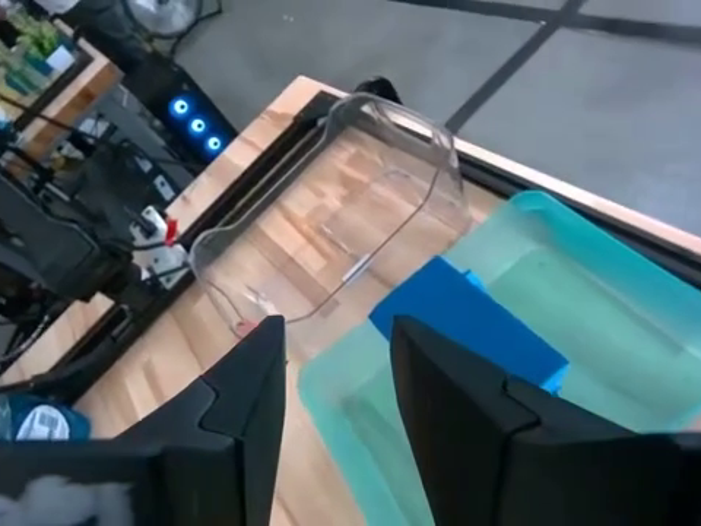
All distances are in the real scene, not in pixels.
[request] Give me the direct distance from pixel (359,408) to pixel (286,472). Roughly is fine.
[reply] about 4 inches
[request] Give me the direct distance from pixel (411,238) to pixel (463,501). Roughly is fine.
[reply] about 17 inches
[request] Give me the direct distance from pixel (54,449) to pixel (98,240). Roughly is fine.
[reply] about 22 inches
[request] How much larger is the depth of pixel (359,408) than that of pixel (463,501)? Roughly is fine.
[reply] about 14 inches
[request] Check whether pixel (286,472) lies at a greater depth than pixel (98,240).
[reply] nope
